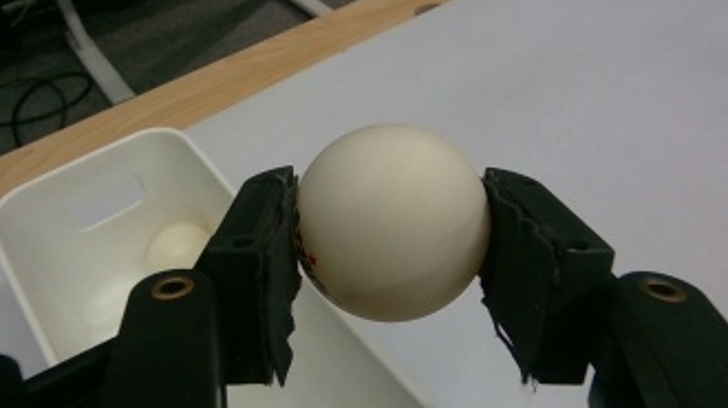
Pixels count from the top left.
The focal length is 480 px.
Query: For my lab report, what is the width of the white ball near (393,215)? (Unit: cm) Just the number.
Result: 3.8
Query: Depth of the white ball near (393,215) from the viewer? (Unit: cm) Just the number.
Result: 8.9
